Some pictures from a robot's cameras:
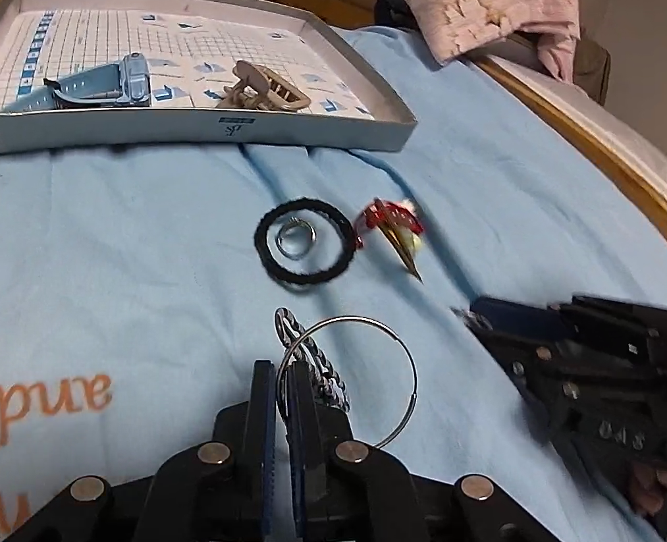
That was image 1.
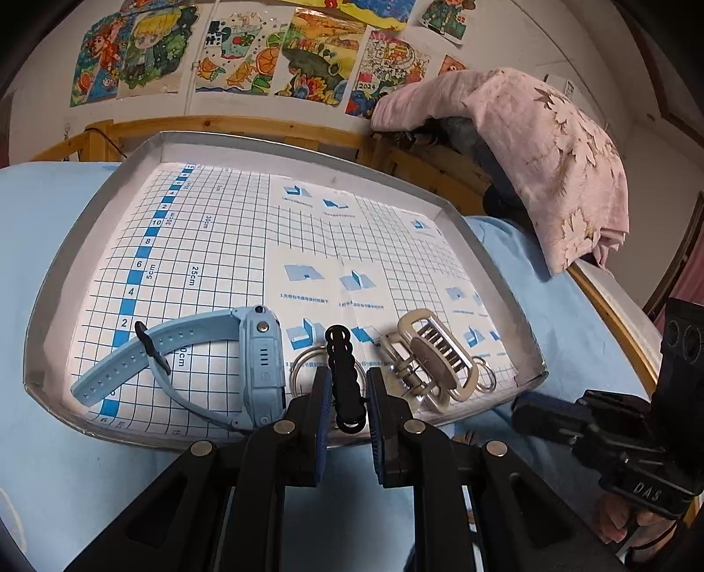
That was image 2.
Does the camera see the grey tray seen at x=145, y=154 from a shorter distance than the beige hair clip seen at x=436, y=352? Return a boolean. false
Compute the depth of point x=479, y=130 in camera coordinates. 389 millimeters
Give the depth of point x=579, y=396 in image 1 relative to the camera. 130 millimeters
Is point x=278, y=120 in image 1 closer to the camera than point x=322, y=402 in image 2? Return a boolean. false
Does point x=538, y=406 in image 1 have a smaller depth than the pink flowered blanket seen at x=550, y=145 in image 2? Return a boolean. true
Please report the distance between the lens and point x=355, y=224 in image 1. 219 millimeters
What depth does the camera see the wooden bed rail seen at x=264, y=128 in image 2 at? 717 millimeters
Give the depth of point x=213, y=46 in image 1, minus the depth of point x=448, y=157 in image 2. -288 millimeters
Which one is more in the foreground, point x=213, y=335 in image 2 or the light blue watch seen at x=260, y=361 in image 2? the light blue watch seen at x=260, y=361 in image 2
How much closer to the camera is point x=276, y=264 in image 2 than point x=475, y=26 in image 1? 268 millimeters
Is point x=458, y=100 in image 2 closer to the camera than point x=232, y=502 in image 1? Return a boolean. false
